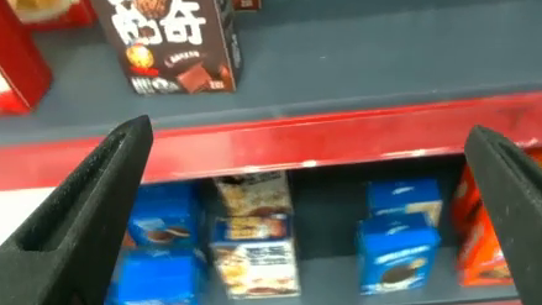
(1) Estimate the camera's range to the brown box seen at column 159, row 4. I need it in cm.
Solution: Estimated at 26 cm.
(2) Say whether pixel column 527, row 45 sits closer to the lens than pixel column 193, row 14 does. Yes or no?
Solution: No.
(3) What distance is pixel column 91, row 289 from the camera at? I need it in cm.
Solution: About 9 cm from the camera.
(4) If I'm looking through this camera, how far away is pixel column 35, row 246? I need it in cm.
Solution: Estimated at 8 cm.
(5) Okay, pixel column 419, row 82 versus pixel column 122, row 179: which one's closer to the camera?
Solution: Pixel column 122, row 179 is closer.
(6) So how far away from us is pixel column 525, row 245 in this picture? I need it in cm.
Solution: Roughly 9 cm.
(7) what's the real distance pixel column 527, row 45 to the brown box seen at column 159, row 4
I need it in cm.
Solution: Looks like 28 cm.
